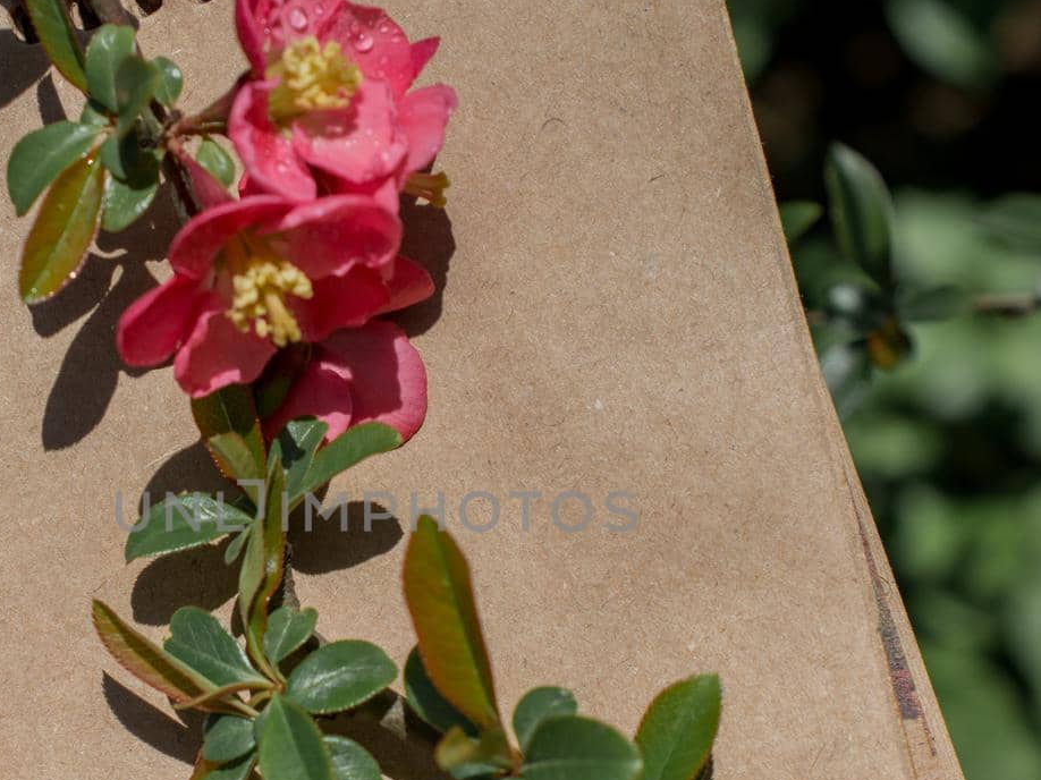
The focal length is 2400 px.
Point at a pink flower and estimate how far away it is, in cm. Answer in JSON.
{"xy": [264, 281], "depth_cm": 25.2}
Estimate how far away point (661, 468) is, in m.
0.27
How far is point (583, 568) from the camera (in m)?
0.27
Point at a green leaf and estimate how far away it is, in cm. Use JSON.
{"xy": [450, 620], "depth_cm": 24.1}
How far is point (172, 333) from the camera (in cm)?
25.7
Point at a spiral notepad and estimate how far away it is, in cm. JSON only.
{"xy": [527, 457], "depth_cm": 27.5}
